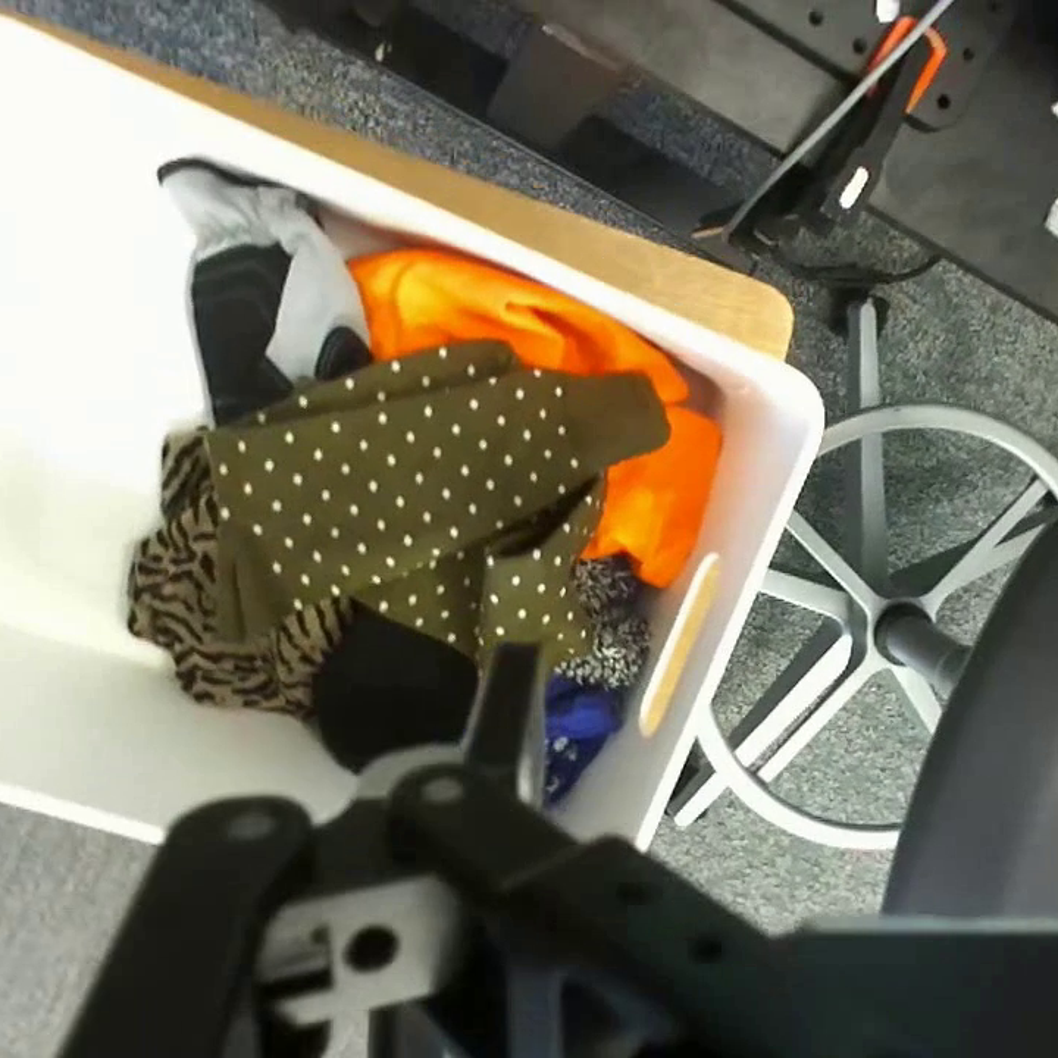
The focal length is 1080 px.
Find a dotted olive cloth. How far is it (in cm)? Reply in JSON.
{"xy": [396, 497], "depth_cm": 50.7}
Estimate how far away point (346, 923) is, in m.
0.11
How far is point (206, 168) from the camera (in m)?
0.52
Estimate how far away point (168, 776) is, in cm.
50.6
